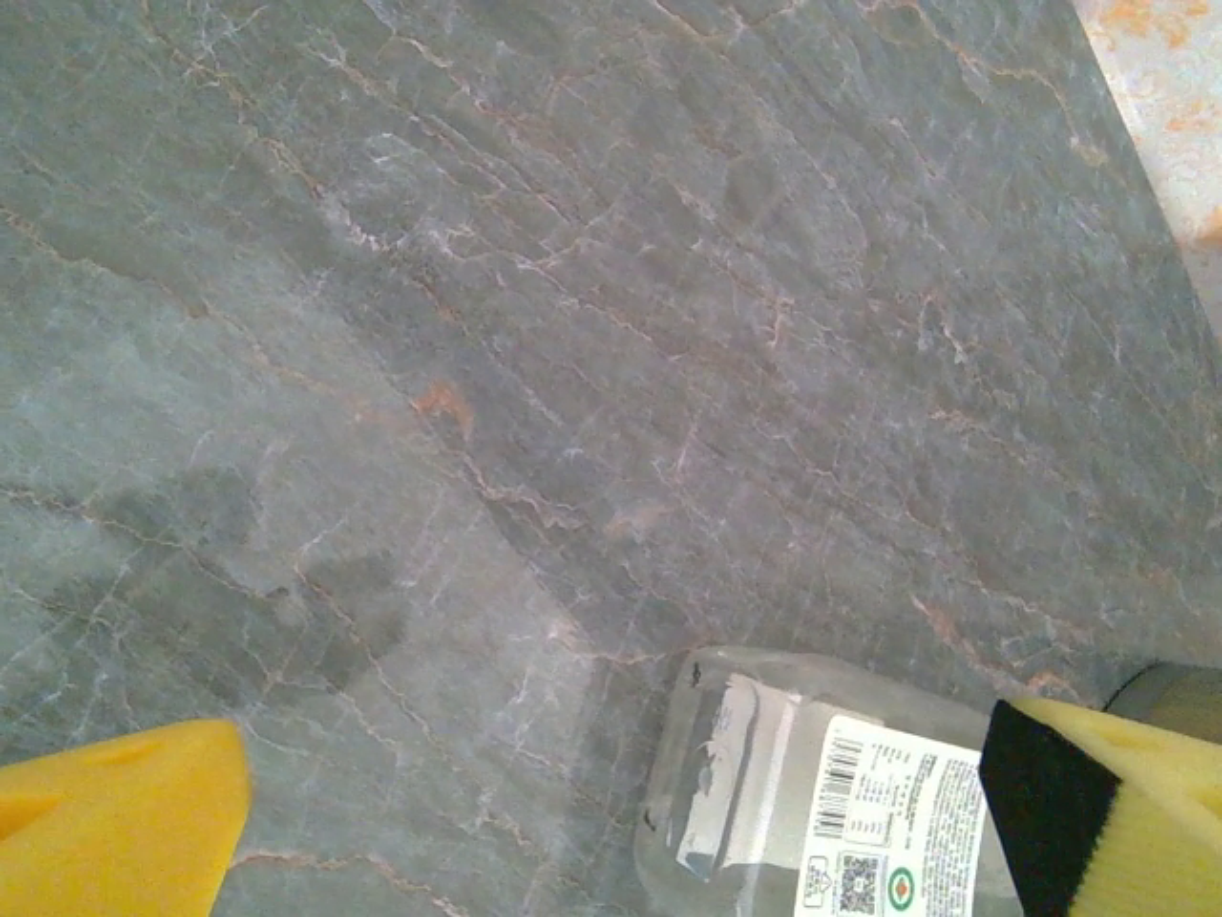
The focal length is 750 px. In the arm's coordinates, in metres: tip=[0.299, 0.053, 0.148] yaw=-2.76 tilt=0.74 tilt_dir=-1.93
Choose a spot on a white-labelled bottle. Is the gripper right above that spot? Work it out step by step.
White-labelled bottle: at (841, 803)
Spot straight below the gripper: (361, 616)
Offset right in the image ≈ 0.130 m
Offset up in the image ≈ -0.061 m
Image right, in the arm's axes = (cos(yaw), sin(yaw)) = (cos(-2.76), sin(-2.76)) = (-0.928, -0.372)
Image up, in the arm's axes = (-sin(yaw), cos(yaw)) = (0.372, -0.928)
Move = offset right · image right + offset up · image up = 0.130 · (-0.928, -0.372) + (-0.061) · (0.372, -0.928) = (-0.143, 0.008) m
New position = tip + move = (0.299, 0.053) + (-0.143, 0.008) = (0.156, 0.061) m
Length of the move = √((-0.143)² + 0.008²) = 0.143 m
Lined up (within 0.02 m)? 0.143 ≥ 0.02, so no
